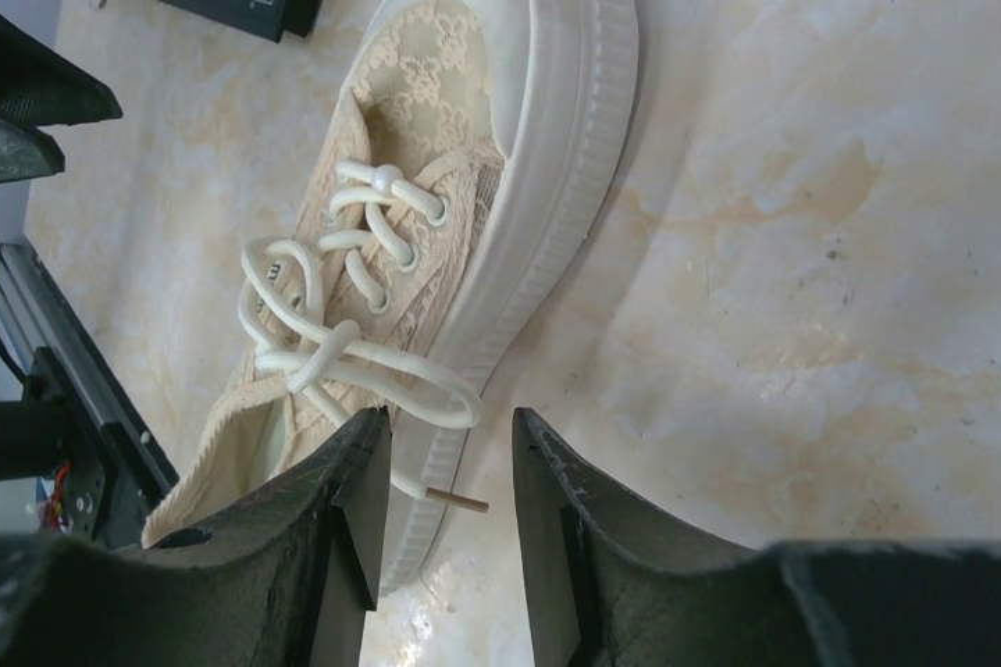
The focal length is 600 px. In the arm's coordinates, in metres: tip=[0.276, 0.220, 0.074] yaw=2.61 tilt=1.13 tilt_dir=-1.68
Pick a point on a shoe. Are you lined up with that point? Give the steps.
Shoe: at (391, 299)
Going straight down, the gripper lands at: (572, 415)
Error right in the image ≈ -0.030 m
Error up in the image ≈ 0.035 m
Image right, in the arm's axes = (cos(yaw), sin(yaw)) = (cos(2.61), sin(2.61)) = (-0.862, 0.507)
Image up, in the arm's axes = (-sin(yaw), cos(yaw)) = (-0.507, -0.862)
Move = error right × image right + error up × image up = -0.030 × (-0.862, 0.507) + 0.035 × (-0.507, -0.862) = (0.008, -0.045) m
Target = tip + move = (0.276, 0.220) + (0.008, -0.045) = (0.284, 0.175) m
Distance to move = √(0.008² + (-0.045)²) = 0.046 m
Lined up (within 0.02 m)? 0.046 ≥ 0.02, so no
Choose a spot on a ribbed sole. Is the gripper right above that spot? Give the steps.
Ribbed sole: at (604, 100)
Going straight down, the gripper lands at: (572, 415)
Error right in the image ≈ 0.027 m
Error up in the image ≈ 0.089 m
Image right, in the arm's axes = (cos(yaw), sin(yaw)) = (cos(2.61), sin(2.61)) = (-0.862, 0.507)
Image up, in the arm's axes = (-sin(yaw), cos(yaw)) = (-0.507, -0.862)
Move = error right × image right + error up × image up = 0.027 × (-0.862, 0.507) + 0.089 × (-0.507, -0.862) = (-0.068, -0.063) m
Target = tip + move = (0.276, 0.220) + (-0.068, -0.063) = (0.208, 0.157) m
Distance to move = √((-0.068)² + (-0.063)²) = 0.093 m
Lined up (within 0.02 m)? 0.093 ≥ 0.02, so no
